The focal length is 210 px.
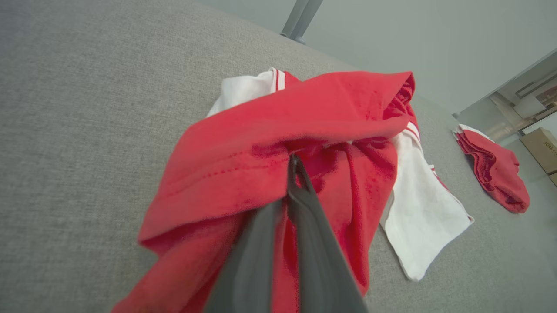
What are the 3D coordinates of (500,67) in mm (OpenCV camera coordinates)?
(917, -343, 830)

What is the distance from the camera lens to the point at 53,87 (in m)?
0.13

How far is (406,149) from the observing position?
0.19 metres

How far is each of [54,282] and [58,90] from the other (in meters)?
0.12

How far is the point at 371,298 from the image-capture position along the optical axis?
0.509ft

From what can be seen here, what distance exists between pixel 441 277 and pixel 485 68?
40.85 inches

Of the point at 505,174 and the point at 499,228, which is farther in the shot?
the point at 505,174

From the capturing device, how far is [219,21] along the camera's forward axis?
0.27 m

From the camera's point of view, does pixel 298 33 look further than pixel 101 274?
Yes

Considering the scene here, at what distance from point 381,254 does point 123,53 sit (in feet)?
0.89

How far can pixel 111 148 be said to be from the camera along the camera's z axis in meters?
0.13

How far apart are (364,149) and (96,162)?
0.609ft

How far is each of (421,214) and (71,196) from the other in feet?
0.88

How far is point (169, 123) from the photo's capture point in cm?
15.3

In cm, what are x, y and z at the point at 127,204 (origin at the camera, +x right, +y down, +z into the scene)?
(-8.5, 3.1, 11.7)

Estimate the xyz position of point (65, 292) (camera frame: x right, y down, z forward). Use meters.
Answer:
(-0.098, 0.066, 0.090)

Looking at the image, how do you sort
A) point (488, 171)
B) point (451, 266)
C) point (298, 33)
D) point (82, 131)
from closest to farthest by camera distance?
point (82, 131) < point (451, 266) < point (488, 171) < point (298, 33)

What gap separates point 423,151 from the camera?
1.015ft

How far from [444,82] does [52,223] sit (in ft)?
3.84

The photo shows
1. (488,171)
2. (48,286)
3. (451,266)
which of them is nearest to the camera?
(48,286)

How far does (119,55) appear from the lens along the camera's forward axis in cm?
16.5

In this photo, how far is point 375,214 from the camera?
159 mm
